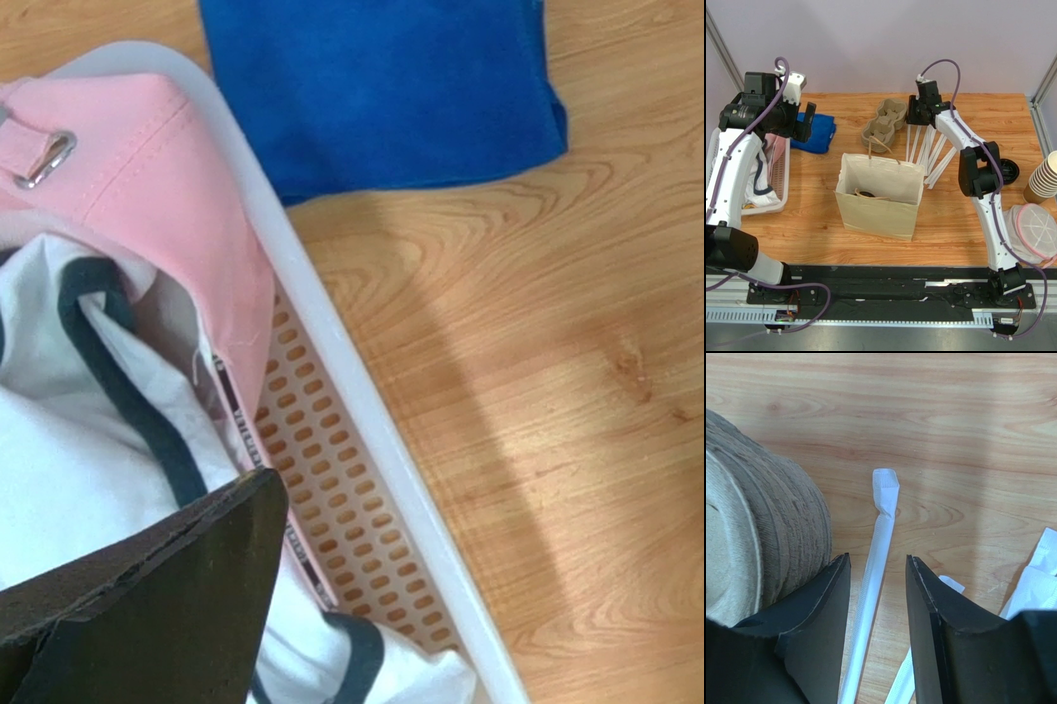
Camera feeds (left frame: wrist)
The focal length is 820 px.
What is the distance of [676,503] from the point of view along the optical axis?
15.26 inches

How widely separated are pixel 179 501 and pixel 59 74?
0.575 feet

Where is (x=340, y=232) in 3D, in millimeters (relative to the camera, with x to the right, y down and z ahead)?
(-4, -60, 428)

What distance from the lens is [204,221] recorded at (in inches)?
11.85

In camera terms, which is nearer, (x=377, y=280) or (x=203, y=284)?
(x=203, y=284)

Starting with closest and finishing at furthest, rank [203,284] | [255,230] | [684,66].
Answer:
1. [203,284]
2. [255,230]
3. [684,66]

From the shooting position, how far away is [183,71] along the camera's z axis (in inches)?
13.01

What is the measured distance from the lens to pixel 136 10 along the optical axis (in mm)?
451

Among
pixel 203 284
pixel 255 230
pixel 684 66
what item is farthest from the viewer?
pixel 684 66

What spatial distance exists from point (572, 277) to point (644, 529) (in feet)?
0.43

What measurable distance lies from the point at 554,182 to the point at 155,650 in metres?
0.34

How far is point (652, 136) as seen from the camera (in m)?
0.38

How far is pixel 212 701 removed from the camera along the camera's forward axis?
0.12m

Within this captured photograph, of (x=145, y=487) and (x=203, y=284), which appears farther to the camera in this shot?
(x=145, y=487)

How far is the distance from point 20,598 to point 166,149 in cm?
22.4

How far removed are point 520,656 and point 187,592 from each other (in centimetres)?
34.8

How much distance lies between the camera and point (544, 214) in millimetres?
398

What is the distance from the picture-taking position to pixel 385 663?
0.36 meters

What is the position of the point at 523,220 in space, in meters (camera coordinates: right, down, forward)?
(0.085, -0.066, 0.402)

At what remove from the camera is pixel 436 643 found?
0.42 meters

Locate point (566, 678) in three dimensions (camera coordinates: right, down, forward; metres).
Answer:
(0.111, 0.170, 0.408)

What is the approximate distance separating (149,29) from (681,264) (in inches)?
11.52

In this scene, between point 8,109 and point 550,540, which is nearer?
point 8,109
